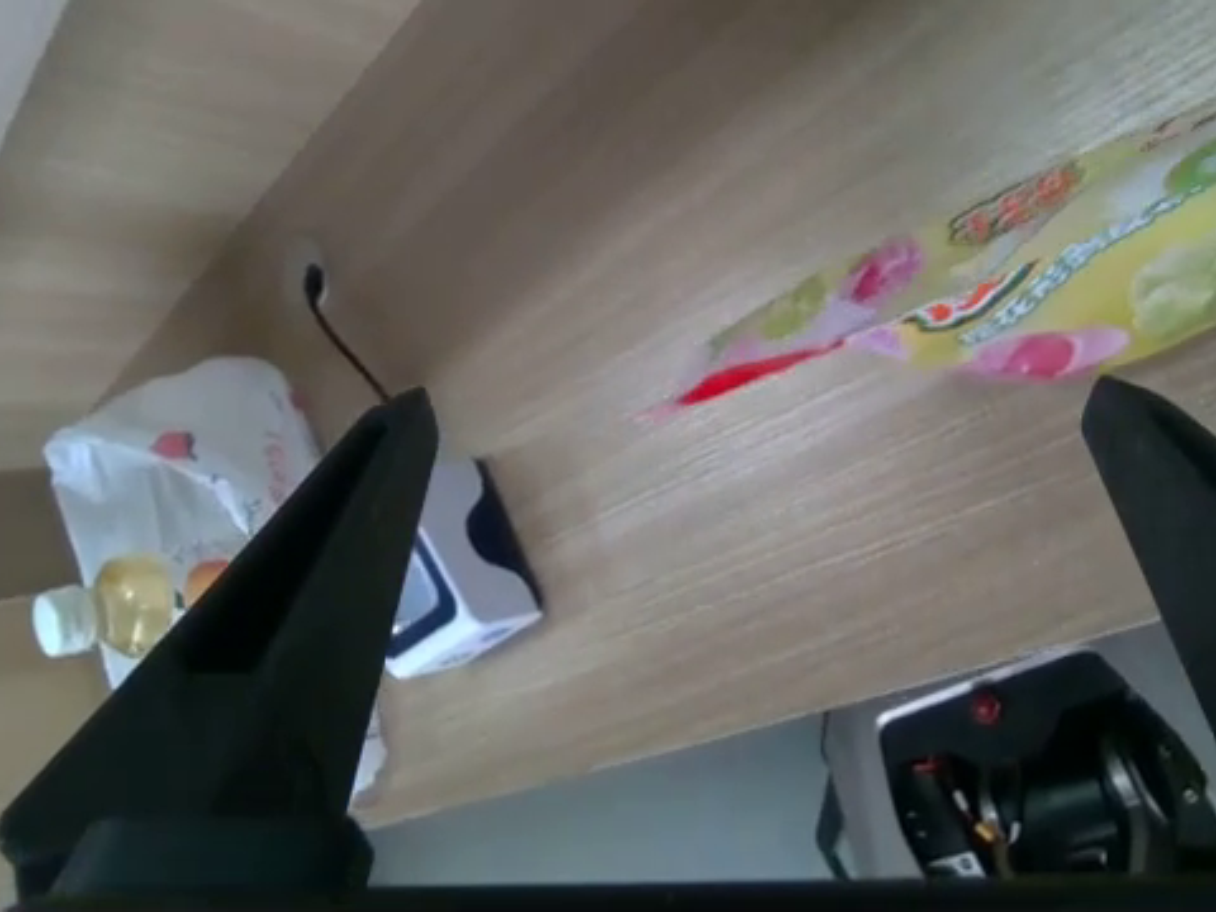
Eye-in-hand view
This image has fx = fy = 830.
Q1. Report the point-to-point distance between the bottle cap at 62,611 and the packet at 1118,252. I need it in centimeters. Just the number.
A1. 56.8

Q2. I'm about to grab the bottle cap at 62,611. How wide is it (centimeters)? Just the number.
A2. 3.8

